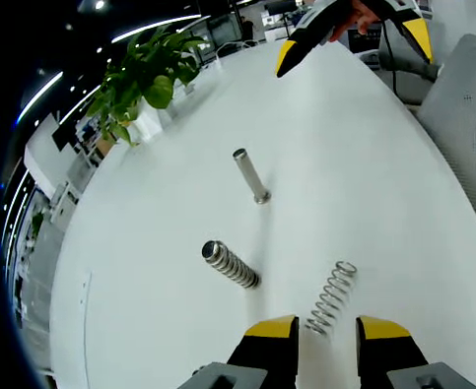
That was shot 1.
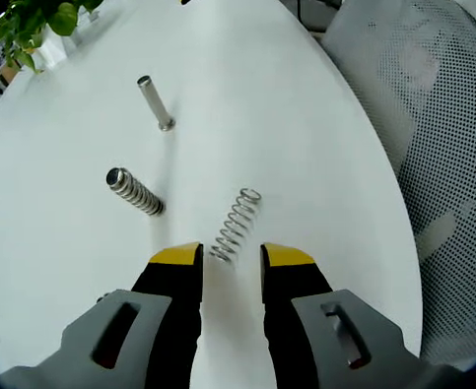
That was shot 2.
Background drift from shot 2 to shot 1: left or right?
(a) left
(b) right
(b)
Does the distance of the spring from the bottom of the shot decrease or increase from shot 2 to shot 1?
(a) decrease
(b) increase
(a)
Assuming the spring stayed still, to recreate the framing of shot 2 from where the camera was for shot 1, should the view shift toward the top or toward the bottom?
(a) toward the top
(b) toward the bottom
(b)
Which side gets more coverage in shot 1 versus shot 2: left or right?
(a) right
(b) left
(b)
